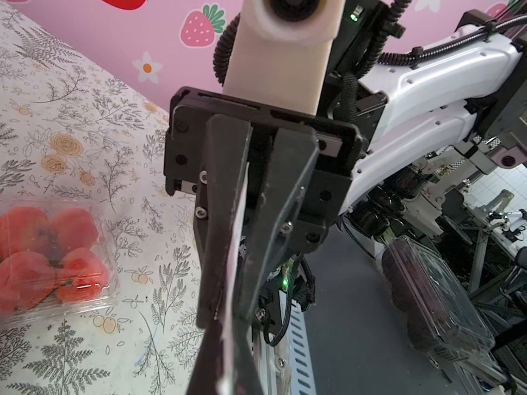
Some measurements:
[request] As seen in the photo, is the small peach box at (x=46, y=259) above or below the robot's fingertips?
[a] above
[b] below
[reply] a
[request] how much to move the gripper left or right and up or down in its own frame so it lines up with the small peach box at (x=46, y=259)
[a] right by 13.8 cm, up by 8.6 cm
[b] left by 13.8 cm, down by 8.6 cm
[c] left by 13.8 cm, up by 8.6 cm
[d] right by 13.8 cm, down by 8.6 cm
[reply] b
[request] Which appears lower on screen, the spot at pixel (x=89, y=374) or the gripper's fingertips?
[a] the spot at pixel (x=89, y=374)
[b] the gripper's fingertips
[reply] a
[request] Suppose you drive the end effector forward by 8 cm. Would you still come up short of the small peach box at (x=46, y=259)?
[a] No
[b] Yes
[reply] b
